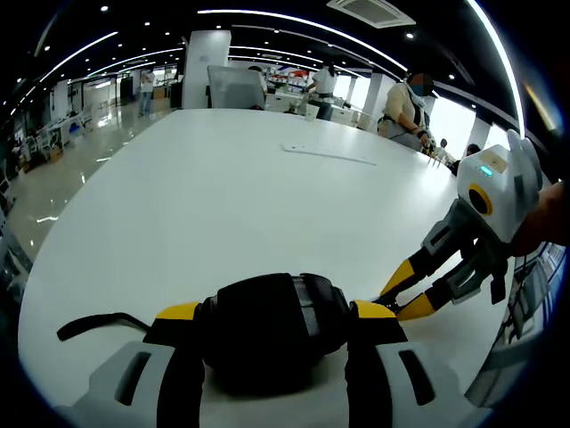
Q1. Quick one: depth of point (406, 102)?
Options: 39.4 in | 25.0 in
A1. 39.4 in

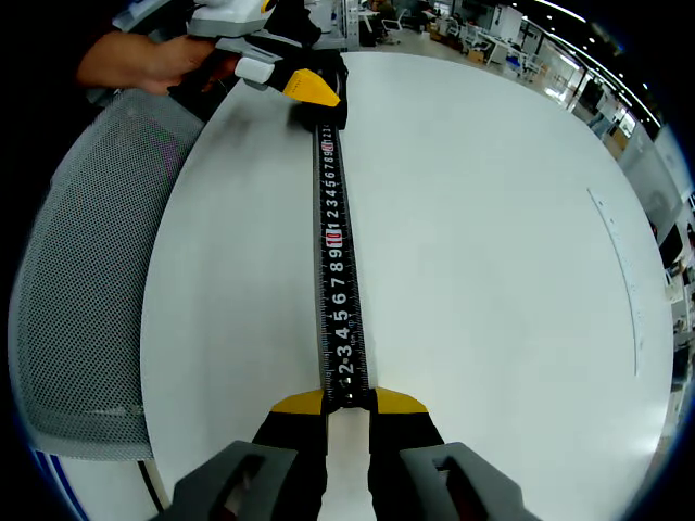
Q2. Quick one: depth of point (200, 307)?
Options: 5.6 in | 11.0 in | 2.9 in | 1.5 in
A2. 5.6 in

